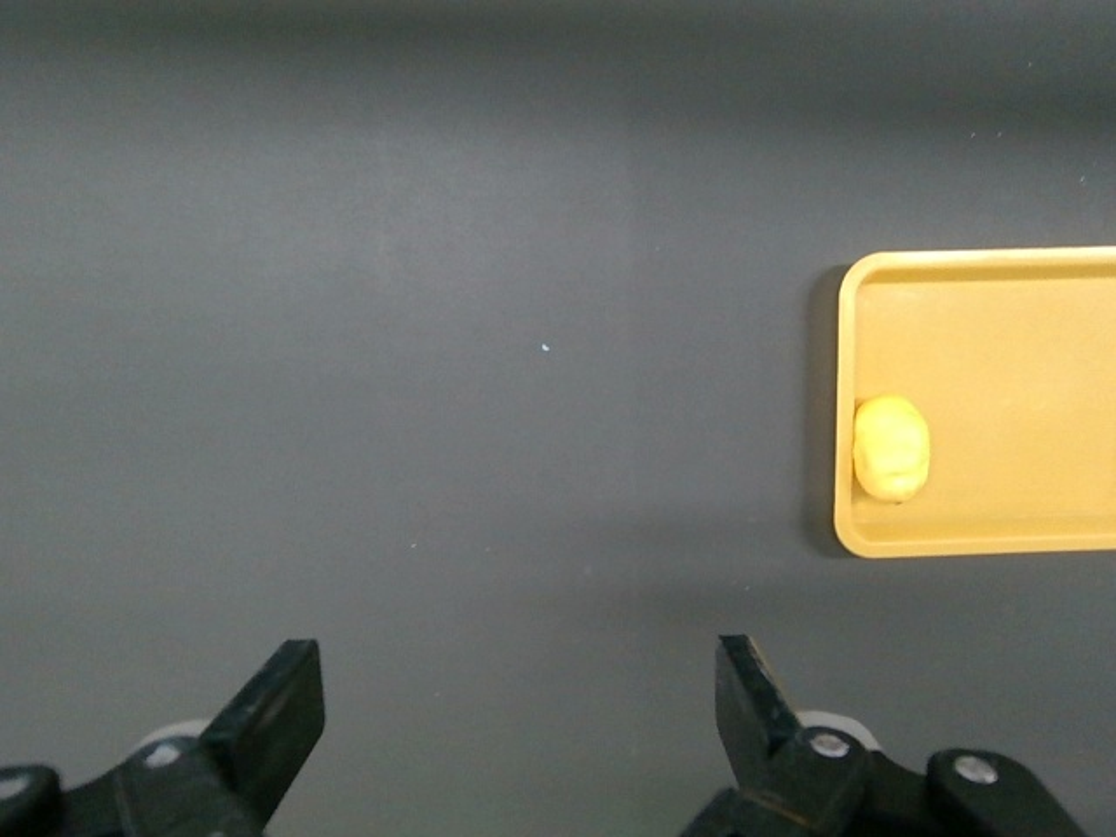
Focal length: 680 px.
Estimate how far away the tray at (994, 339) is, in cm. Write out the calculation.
True span ≈ 26.3 cm
Edges: (974, 251), (974, 551)
Apparent span = 551 − 251 = 300 px
Depth = focal length × true span / apparent span = 680 × 26.3 / 300 = 59.6 cm
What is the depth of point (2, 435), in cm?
59.5
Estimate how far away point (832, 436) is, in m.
0.608
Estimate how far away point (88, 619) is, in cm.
61.7
